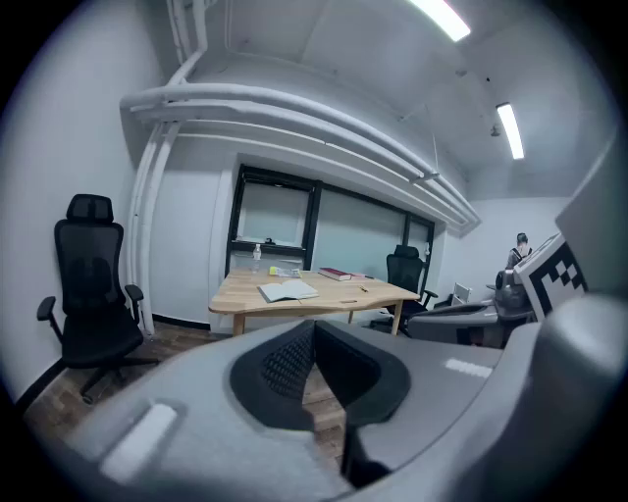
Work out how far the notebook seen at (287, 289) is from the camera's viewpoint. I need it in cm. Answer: 82.7
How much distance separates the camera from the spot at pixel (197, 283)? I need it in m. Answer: 1.193
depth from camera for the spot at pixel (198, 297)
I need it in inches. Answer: 47.6
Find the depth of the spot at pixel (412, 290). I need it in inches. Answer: 71.2
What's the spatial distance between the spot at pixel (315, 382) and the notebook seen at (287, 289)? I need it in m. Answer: 0.929
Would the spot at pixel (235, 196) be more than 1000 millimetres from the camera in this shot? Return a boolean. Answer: True
